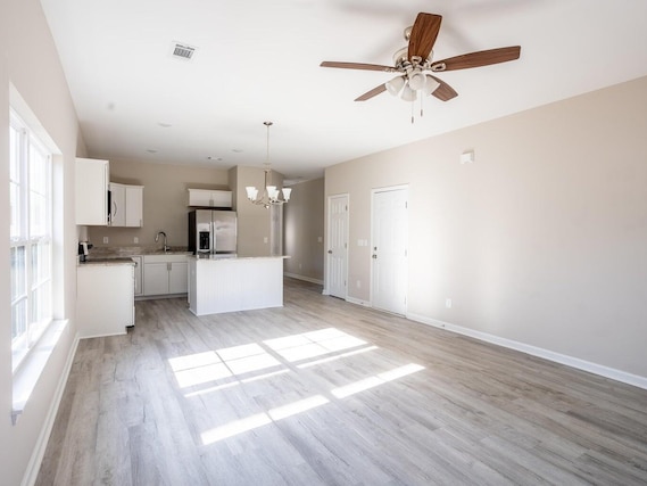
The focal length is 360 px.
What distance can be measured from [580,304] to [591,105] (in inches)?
77.9

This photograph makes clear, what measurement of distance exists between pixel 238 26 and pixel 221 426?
279 centimetres

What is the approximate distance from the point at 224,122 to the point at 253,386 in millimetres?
3238

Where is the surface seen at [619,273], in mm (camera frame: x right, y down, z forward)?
(2781, 288, 3434)

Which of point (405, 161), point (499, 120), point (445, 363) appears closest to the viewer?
point (445, 363)

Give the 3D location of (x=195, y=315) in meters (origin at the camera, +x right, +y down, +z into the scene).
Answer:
(-2.00, 1.13, 5.56)

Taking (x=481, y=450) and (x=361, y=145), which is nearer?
(x=481, y=450)

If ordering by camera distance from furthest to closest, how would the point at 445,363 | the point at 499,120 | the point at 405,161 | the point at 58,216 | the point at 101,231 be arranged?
the point at 101,231 → the point at 405,161 → the point at 499,120 → the point at 445,363 → the point at 58,216

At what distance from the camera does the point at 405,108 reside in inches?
161

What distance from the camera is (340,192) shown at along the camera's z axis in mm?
7218

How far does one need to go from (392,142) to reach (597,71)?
2783 millimetres

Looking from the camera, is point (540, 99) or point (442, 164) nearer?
point (540, 99)

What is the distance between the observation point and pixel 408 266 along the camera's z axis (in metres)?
5.66

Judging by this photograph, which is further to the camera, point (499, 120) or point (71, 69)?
point (499, 120)

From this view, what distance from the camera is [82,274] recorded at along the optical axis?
4401 mm

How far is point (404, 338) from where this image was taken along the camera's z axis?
4570mm

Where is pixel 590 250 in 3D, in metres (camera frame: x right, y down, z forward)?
(2.65, 0.08, 3.62)

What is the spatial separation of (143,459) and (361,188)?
538 cm

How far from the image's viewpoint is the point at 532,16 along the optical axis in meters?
2.38

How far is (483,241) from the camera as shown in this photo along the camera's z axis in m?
4.58

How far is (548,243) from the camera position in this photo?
3.94 meters

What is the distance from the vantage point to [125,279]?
15.3 ft

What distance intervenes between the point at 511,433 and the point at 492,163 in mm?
3137
